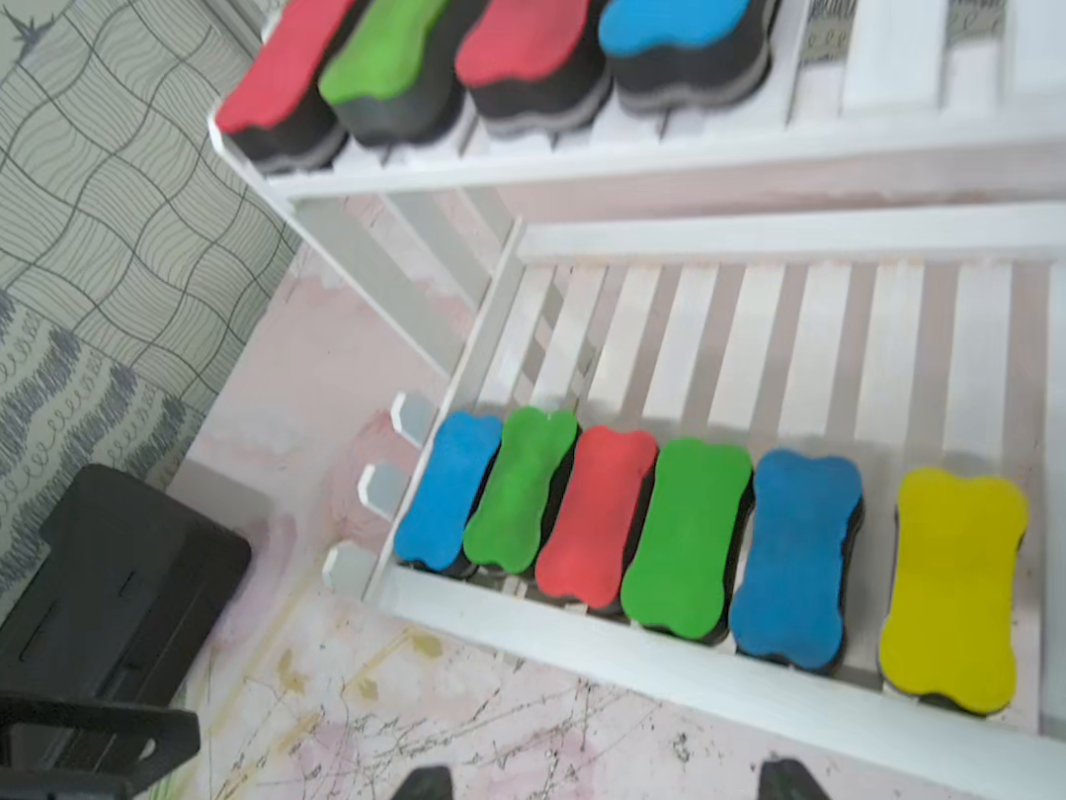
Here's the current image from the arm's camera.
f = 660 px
max dimension of the blue eraser at (787, 607):
6.8 cm
the blue eraser at (787, 607) camera distance:
22.5 cm
breadth of the blue eraser at (787, 607):
3.2 cm
true length of the yellow eraser at (945, 652):
6.6 cm
